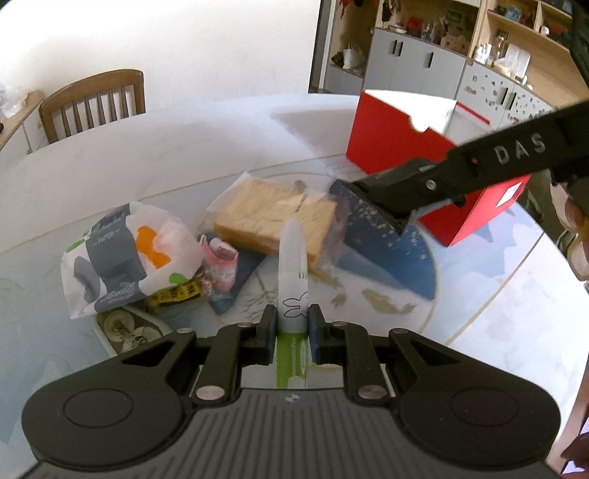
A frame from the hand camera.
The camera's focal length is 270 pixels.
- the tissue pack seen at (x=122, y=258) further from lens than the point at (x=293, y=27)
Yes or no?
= No
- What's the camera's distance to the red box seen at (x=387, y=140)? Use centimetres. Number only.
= 30.5
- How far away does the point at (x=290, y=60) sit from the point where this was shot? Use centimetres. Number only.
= 110.8
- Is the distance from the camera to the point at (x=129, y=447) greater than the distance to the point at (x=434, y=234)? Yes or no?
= No
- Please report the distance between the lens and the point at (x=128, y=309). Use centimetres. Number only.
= 17.3
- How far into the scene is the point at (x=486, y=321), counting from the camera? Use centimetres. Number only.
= 21.6
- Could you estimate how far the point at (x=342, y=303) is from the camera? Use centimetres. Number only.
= 21.8
